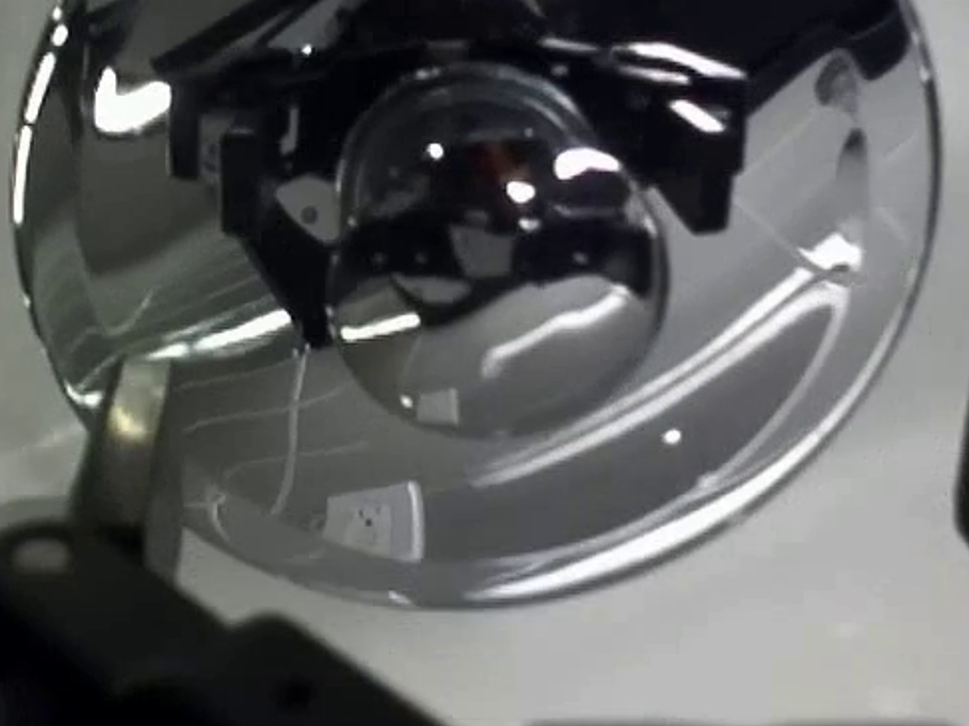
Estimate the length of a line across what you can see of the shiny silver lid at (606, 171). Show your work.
Real size ≈ 12.8 cm
Edges: (14, 171), (936, 171)
Size in pixels = 936 − 14 = 922 px
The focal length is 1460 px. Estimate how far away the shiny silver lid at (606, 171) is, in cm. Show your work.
Depth = focal length × real size / size in pixels = 1460 × 12.8 / 922 = 20.3 cm
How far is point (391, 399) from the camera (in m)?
0.198
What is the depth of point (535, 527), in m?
0.218
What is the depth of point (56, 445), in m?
0.233
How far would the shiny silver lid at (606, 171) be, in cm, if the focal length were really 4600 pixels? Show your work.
Depth = focal length × real size / size in pixels = 4600 × 12.8 / 922 = 63.9 cm
